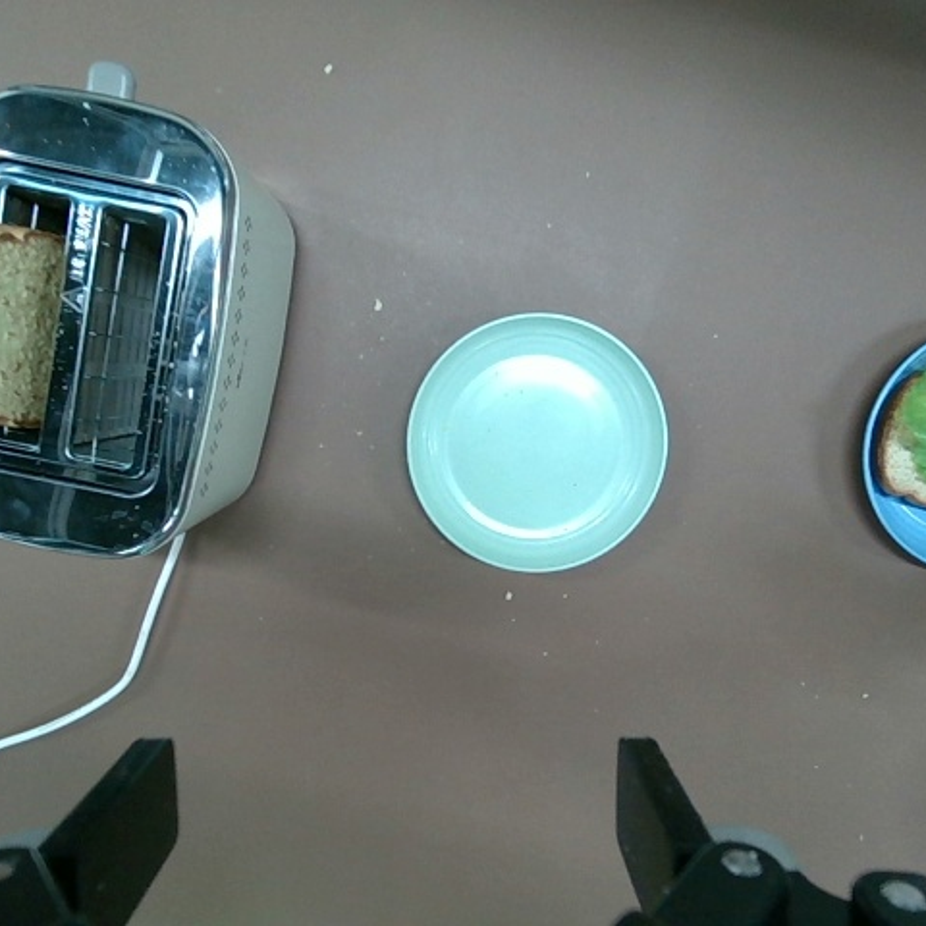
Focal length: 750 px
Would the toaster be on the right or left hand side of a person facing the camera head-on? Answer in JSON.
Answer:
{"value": "right"}
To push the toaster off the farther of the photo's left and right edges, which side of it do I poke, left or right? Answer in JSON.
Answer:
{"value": "left"}
